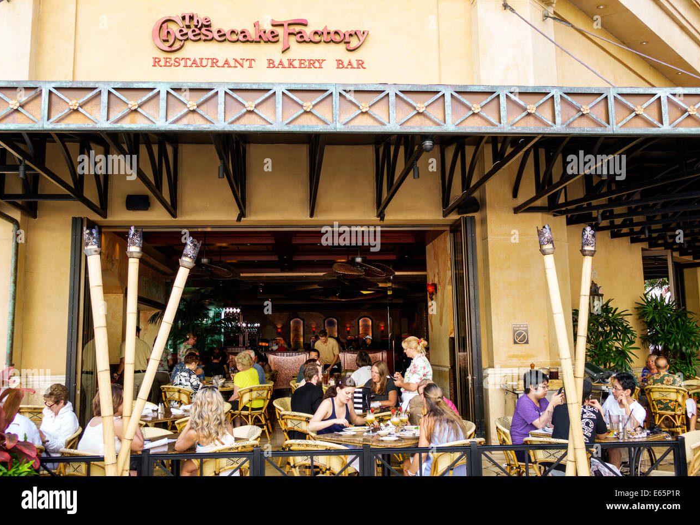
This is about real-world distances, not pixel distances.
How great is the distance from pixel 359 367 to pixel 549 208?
3.98m

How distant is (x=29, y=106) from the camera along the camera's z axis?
16.9 feet

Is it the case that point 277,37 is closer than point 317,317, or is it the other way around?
point 277,37

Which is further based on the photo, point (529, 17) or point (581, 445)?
point (529, 17)

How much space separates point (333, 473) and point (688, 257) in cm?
1520

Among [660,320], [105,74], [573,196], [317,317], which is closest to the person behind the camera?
[105,74]

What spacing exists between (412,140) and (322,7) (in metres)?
3.03

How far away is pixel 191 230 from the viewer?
9.14 m

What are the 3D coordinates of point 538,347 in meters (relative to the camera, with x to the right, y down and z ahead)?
(2.64, 1.19, 7.95)

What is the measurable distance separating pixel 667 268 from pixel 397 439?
12609 millimetres

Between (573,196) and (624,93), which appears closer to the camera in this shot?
(624,93)

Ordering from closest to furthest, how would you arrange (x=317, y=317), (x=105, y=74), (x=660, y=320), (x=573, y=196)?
1. (x=105, y=74)
2. (x=573, y=196)
3. (x=660, y=320)
4. (x=317, y=317)

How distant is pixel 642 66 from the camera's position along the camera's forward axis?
405 inches

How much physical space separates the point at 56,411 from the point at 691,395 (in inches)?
373

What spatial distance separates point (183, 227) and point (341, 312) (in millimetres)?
18180

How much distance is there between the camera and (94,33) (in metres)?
7.81

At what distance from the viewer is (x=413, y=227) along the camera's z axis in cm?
870

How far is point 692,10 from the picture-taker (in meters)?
11.1

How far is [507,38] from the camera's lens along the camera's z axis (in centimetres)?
789

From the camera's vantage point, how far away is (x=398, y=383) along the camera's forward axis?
266 inches

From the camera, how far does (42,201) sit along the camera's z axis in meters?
7.90

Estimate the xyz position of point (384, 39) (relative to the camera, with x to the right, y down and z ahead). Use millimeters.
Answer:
(484, -3167, 8054)

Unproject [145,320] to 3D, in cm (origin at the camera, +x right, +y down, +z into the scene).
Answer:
(-498, 141, 1381)
